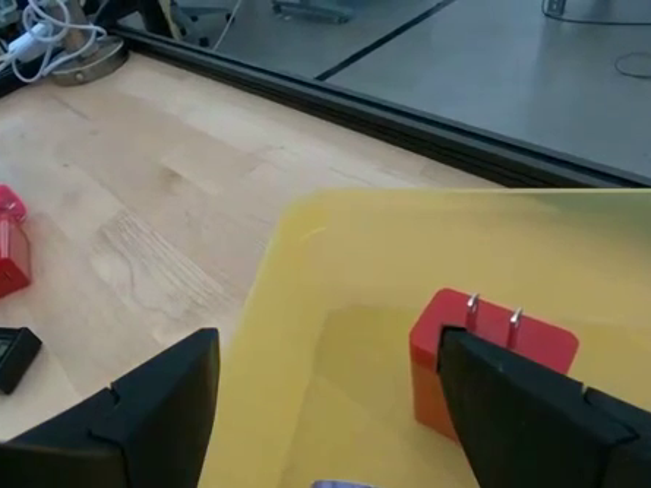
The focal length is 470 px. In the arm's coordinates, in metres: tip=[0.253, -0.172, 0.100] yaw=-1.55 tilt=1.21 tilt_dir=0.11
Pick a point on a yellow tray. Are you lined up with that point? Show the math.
Yellow tray: pixel (631, 278)
Spot straight below the gripper: (361, 472)
Gap right in the picture: about 0.115 m
Gap up in the picture: about 0.067 m
Picture right, in the arm's axes = (cos(yaw), sin(yaw)) = (cos(-1.55), sin(-1.55)) = (0.021, -1.000)
Picture up, in the arm's axes = (-sin(yaw), cos(yaw)) = (1.000, 0.021)
Move = gap right * picture right + gap up * picture up = 0.115 * (0.021, -1.000) + 0.067 * (1.000, 0.021) = (0.069, -0.114) m
New position = tip + move = (0.253, -0.172) + (0.069, -0.114) = (0.322, -0.286) m
Length of the move = sqrt(0.069^2 + (-0.114)^2) = 0.133 m
Lined up (within 0.02 m)? 0.133 >= 0.02, so no
